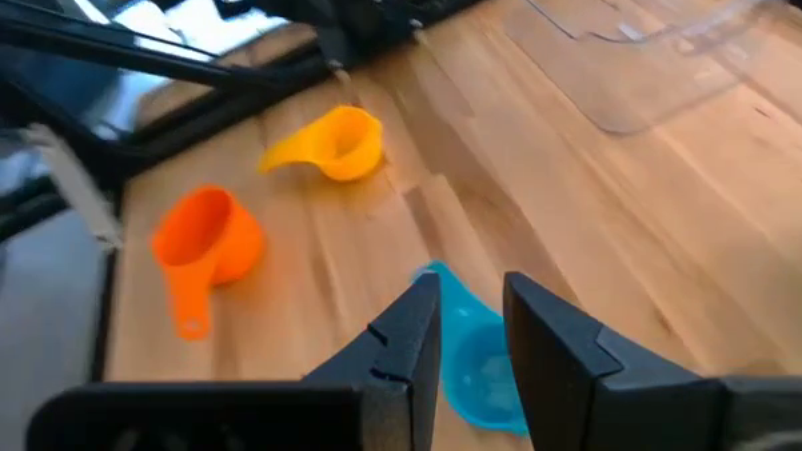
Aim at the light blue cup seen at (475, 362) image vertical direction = down
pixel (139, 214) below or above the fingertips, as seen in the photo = above
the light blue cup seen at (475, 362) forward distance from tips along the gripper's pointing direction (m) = 0.140
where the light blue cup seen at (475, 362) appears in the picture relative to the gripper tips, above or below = below
